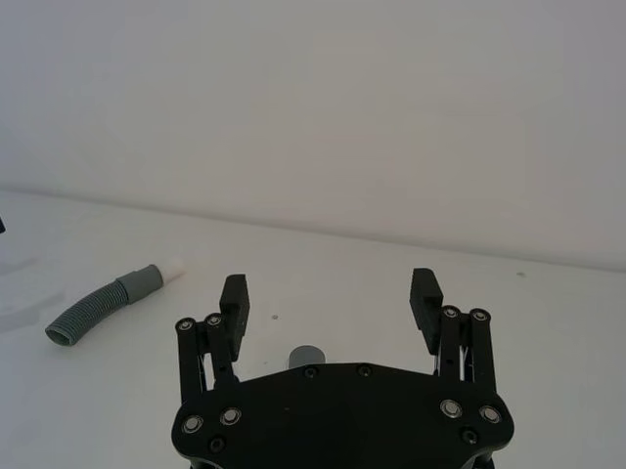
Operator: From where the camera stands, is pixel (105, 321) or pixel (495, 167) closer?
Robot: pixel (105, 321)
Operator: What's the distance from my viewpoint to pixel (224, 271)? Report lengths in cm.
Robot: 41.3
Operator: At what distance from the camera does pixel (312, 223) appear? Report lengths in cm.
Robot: 49.5
